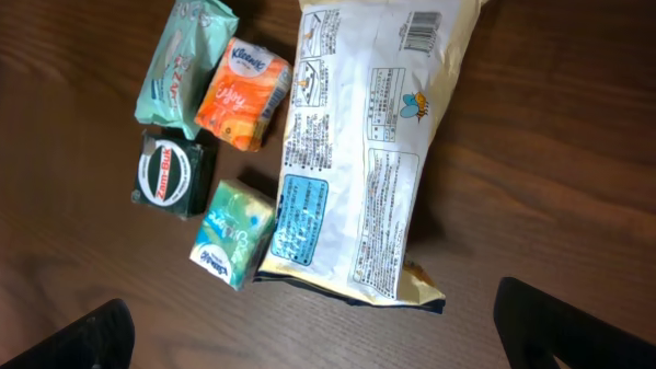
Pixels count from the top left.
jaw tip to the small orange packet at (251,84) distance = 0.20 metres
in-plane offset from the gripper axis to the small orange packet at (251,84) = left 0.04 metres, up 0.03 metres
